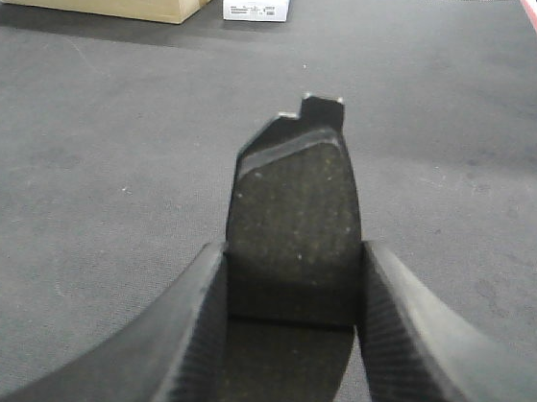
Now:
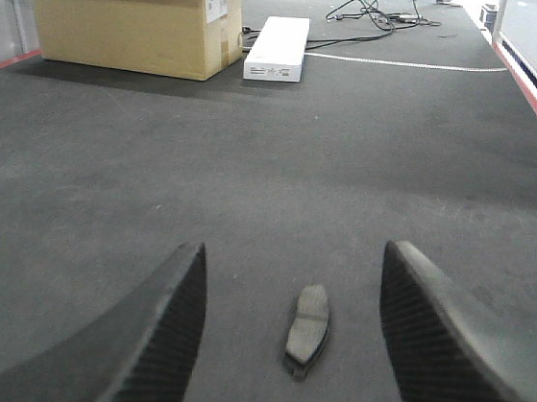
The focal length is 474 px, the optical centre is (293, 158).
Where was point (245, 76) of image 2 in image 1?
[225, 16]
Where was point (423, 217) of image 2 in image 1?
[420, 191]
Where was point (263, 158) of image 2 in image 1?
[244, 122]
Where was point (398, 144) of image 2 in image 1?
[394, 97]
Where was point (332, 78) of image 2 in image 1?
[323, 15]
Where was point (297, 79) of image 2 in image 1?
[283, 18]
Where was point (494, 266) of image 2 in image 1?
[498, 251]
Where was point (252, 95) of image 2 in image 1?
[233, 40]
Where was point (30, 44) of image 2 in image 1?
out of view
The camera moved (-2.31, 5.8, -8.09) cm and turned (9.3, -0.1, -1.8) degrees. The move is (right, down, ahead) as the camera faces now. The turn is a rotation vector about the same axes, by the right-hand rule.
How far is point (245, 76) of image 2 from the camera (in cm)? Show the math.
In image 1: (225, 16)
Lens distortion: small
With the camera's turn undone = (225, 16) rotated by (-9.3, 0.1, 1.8) degrees = (231, 95)
Shift in y = 95 - 76 = 19 px
Pixels from centre = 95 - 158 = -63 px
Depth = (focal length · move down - pixels from centre · move ahead) / shift = (474 · 5.8 - (-63) · (-8.09)) / 19 = (2749.2 - 509.67) / 19 = 2239.53 / 19 = 117.9 cm
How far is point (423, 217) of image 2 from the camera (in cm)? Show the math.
In image 1: (420, 191)
Lens distortion: small
With the camera's turn undone = (420, 191) rotated by (-9.3, 0.1, 1.8) degrees = (422, 274)
Shift in y = 274 - 217 = 57 px
Pixels from centre = 274 - 158 = 116 px
Depth = (focal length · move down - pixels from centre · move ahead) / shift = (474 · 5.8 - 116 · (-8.09)) / 57 = (2749.2 - (-938.44)) / 57 = 3687.64 / 57 = 64.7 cm
